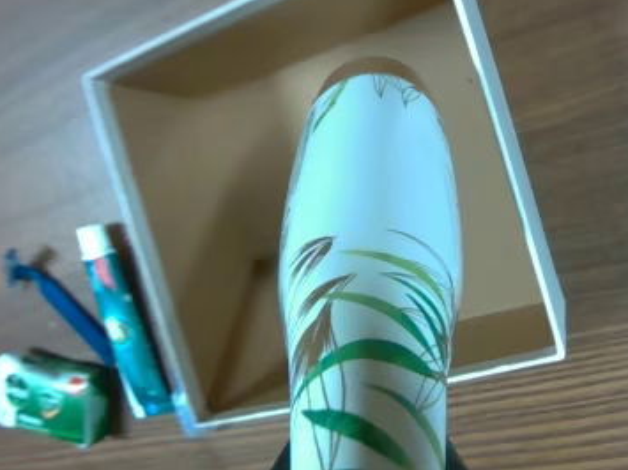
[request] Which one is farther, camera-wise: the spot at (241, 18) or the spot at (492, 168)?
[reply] Comparing how far the spot at (241, 18) and the spot at (492, 168) are from the camera, the farther is the spot at (492, 168).
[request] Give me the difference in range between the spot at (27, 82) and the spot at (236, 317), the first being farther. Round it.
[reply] Depth-wise, the spot at (27, 82) exceeds the spot at (236, 317) by 0.10 m.
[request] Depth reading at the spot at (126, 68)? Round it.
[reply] In this image, the depth of the spot at (126, 68) is roughly 0.29 m.
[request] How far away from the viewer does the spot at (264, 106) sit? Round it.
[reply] The camera is separated from the spot at (264, 106) by 0.37 m.
